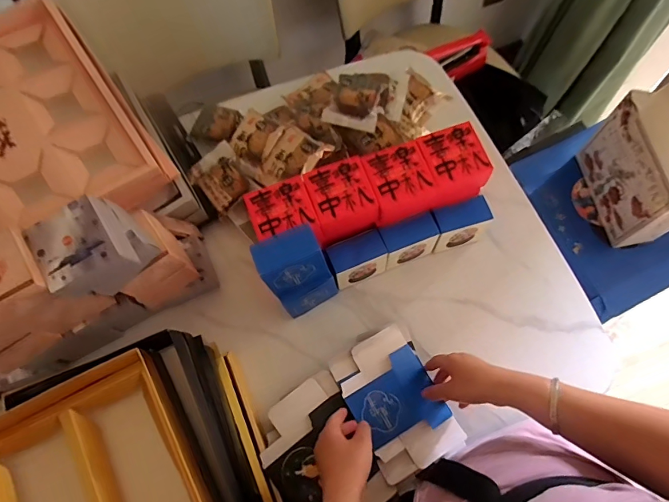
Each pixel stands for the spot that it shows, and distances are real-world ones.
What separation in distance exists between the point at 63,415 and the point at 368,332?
0.422 m

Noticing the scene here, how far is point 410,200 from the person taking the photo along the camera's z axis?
58.6 centimetres

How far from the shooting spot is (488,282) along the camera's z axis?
0.685 meters

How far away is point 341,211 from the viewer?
580 mm

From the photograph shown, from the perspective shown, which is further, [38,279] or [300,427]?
[300,427]

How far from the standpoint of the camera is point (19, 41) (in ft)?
2.217

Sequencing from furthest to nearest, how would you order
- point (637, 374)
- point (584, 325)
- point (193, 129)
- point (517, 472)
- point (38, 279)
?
1. point (637, 374)
2. point (193, 129)
3. point (584, 325)
4. point (38, 279)
5. point (517, 472)

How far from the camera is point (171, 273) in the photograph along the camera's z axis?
595 millimetres

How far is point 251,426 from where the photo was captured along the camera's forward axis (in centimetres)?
59.7

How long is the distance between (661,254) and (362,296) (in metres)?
0.738

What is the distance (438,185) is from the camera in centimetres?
58.8

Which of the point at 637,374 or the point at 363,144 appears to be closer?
the point at 363,144

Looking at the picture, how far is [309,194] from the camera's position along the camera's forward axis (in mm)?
590

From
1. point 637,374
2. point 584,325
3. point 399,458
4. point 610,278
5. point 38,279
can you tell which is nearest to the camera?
point 38,279

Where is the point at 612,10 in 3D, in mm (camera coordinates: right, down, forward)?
(768, -662, 1156)

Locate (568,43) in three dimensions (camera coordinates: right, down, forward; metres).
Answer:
(0.710, -0.628, 1.272)

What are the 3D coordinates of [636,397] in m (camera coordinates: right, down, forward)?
(1.031, 0.499, 1.340)

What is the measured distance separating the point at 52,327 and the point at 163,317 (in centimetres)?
16.2

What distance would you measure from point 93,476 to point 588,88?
62.23 inches

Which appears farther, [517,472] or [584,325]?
[584,325]

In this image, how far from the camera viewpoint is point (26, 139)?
0.624 meters

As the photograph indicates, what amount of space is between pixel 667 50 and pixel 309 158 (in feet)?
4.749

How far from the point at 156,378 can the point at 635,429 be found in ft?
1.667
